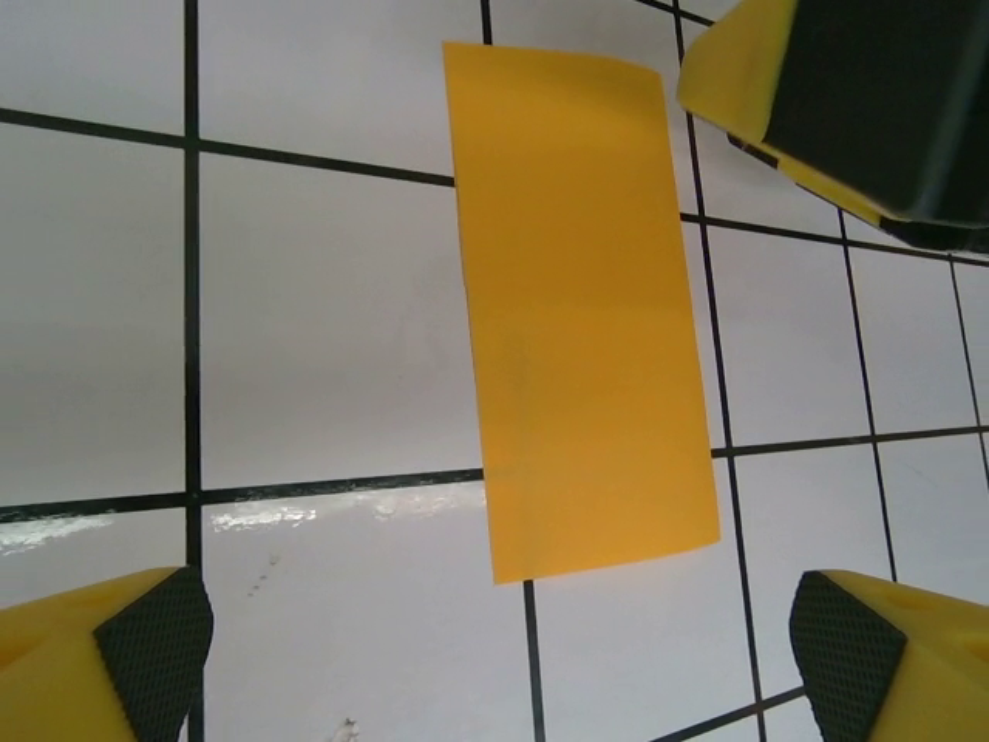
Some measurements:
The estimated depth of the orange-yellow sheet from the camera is 22.0 centimetres.
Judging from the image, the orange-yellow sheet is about 19.6 centimetres long.
